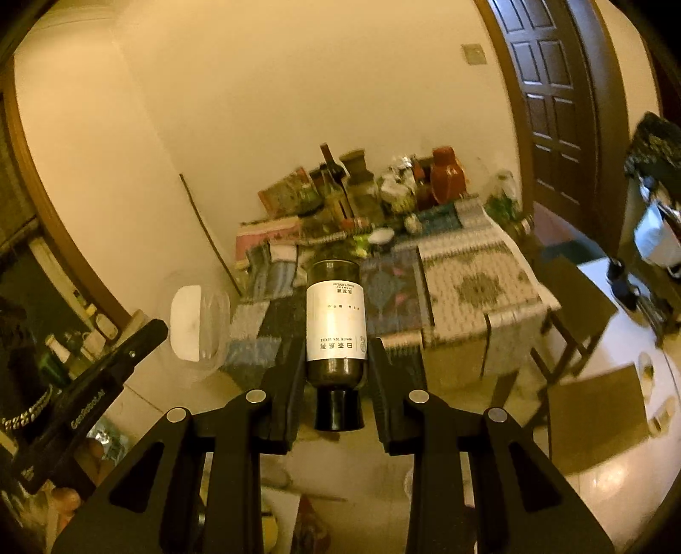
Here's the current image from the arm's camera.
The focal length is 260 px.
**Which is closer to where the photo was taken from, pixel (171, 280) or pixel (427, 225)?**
pixel (427, 225)

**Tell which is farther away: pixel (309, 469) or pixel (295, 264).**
pixel (309, 469)

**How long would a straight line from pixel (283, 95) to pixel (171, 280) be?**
81.8cm

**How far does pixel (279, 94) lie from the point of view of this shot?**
73.6cm

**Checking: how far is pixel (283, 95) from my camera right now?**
73.8cm

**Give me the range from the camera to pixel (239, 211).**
104.9cm

